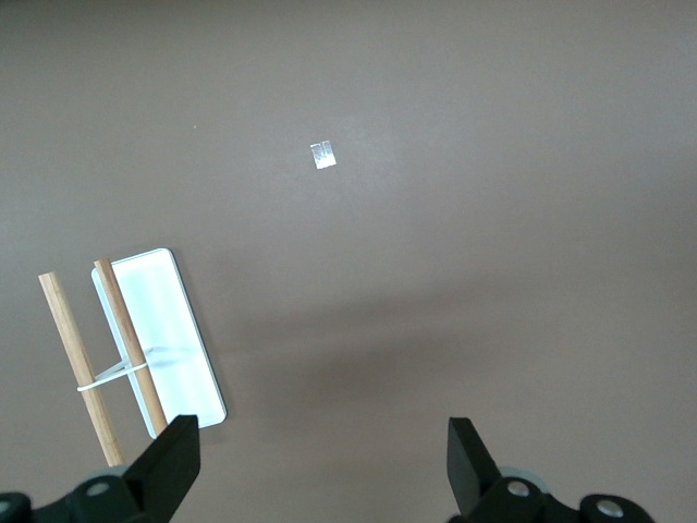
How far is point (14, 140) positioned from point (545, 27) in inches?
25.90

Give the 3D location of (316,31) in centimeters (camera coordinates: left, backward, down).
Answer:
(4.2, -49.9, -28.0)

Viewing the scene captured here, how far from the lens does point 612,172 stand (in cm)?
51.5

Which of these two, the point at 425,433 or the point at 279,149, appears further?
the point at 425,433

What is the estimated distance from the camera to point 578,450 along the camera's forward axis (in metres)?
0.55

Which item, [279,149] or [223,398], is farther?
[223,398]

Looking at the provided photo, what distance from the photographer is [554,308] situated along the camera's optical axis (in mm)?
533

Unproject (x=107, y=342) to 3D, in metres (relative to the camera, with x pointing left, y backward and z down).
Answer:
(0.316, -0.541, 0.099)

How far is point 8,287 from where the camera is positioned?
53.5 centimetres

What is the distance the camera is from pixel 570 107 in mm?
507

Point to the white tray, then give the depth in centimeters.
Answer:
(164, 338), 53.4 centimeters

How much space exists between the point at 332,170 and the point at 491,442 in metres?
0.41

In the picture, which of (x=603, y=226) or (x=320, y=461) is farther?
(x=320, y=461)

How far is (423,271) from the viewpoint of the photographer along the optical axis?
20.84 inches

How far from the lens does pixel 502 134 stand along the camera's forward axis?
511mm

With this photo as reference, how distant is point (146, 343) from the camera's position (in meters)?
0.54

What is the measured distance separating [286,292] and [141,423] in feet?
0.87

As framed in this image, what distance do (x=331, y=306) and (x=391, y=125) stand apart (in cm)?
23.4
